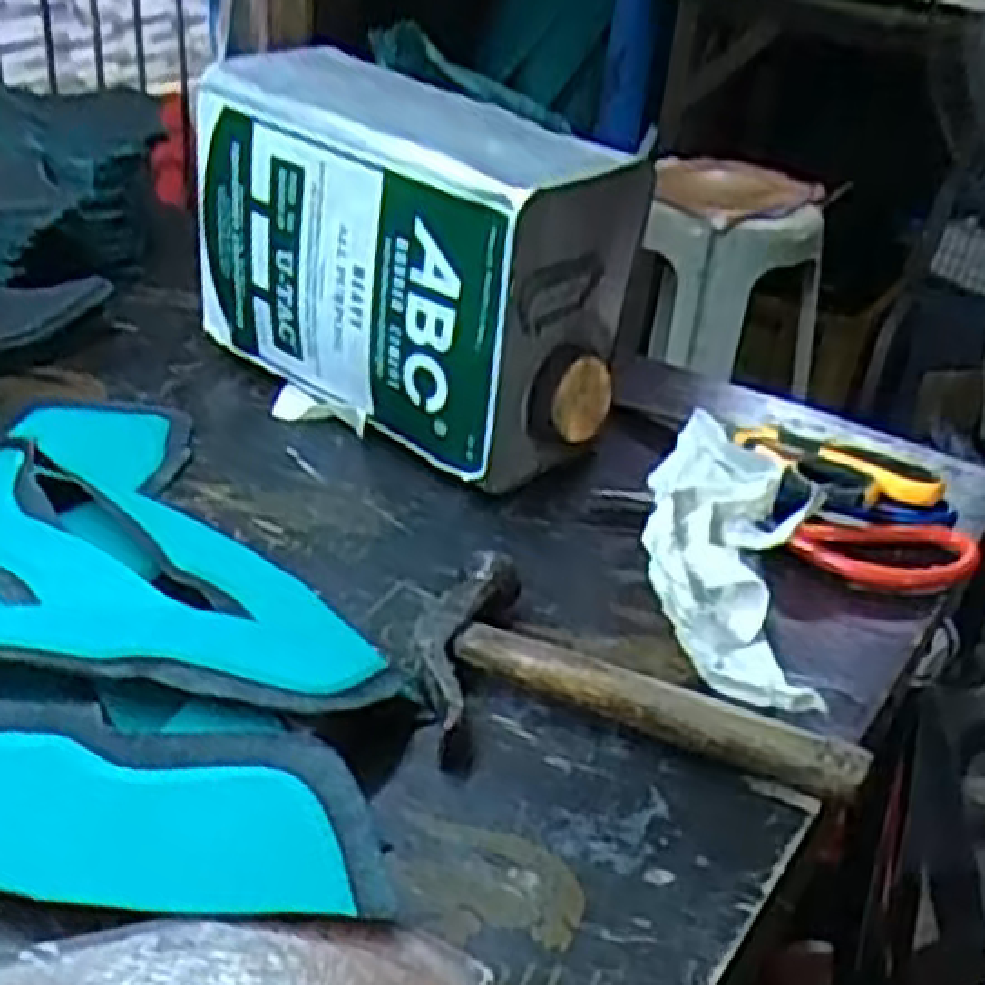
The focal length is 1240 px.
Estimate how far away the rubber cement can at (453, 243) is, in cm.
66.3
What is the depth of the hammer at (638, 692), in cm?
49.4
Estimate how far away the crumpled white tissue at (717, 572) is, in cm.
56.6
